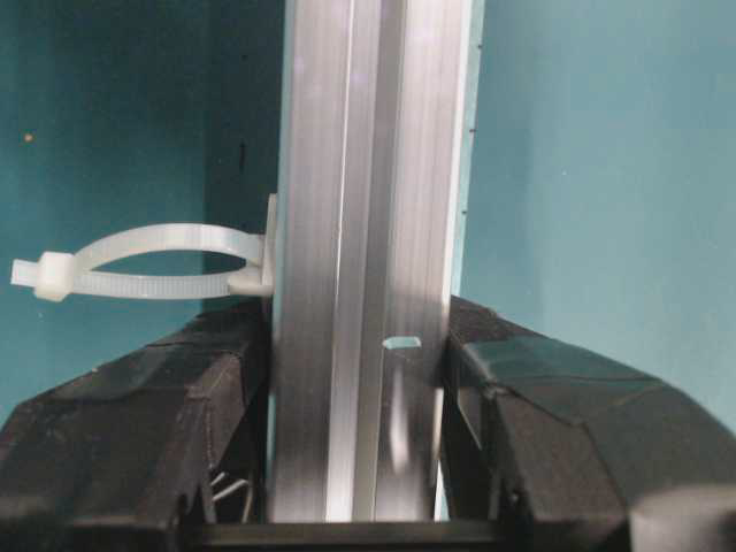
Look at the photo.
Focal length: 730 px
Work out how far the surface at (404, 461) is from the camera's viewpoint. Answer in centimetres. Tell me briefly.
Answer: The surface at (404, 461) sits 11.6 cm from the camera.
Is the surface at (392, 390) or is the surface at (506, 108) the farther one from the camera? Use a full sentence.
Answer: Given the surface at (392, 390) and the surface at (506, 108), the farther one from the lens is the surface at (506, 108).
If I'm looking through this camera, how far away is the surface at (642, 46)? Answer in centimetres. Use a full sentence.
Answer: The distance from the camera to the surface at (642, 46) is 16.1 cm.
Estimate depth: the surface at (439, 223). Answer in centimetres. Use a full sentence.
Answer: Looking through the camera, the surface at (439, 223) is about 11.1 cm away.
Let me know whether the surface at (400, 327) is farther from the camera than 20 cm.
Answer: No
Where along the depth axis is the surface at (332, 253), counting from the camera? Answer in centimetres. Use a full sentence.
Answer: As far as I can tell, the surface at (332, 253) is 11.0 cm from the camera.
